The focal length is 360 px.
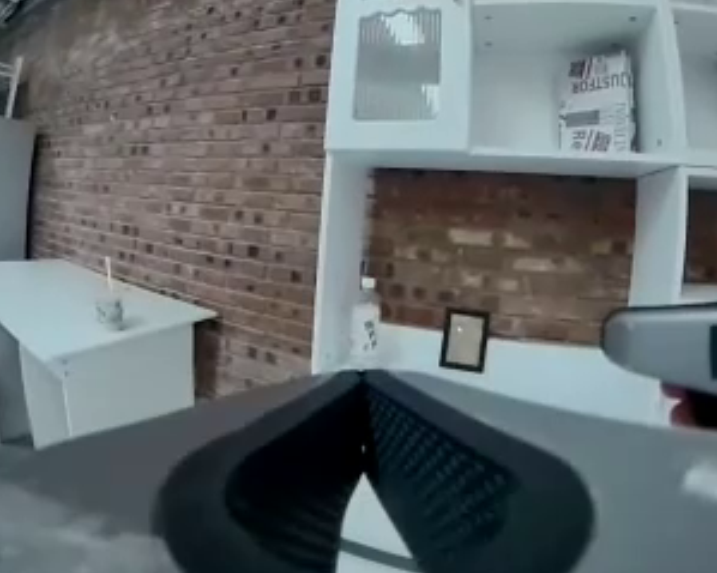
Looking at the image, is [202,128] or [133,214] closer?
[202,128]

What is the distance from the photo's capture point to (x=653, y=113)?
1.757 ft

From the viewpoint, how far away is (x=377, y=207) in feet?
3.201

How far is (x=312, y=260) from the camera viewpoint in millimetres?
1074

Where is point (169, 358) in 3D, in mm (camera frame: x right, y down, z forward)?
(-568, 239, 1055)

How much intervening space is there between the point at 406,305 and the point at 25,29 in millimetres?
3214

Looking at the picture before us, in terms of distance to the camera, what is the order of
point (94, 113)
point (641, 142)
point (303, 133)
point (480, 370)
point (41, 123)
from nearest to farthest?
point (641, 142), point (480, 370), point (303, 133), point (94, 113), point (41, 123)

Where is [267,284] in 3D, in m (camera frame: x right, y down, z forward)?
(-0.287, -0.002, 1.143)

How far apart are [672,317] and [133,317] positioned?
1213 mm

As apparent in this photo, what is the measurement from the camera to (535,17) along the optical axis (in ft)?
1.825

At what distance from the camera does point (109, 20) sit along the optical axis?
1.261 meters

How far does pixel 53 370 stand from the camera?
0.751 metres

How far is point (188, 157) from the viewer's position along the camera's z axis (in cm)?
118.0

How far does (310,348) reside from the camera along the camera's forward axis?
1129 millimetres

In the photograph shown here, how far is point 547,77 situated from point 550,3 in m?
0.217

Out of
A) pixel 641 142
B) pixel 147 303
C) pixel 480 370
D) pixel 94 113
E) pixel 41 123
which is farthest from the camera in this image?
pixel 41 123

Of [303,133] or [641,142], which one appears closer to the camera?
[641,142]

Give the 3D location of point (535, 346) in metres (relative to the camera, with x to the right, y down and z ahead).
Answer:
(0.413, 0.154, 0.831)

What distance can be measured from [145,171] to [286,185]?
0.688 metres

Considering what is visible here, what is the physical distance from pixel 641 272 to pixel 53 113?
2620 mm

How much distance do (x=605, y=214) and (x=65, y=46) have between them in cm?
266.1

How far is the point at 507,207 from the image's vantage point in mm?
864

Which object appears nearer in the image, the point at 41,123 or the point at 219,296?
the point at 219,296
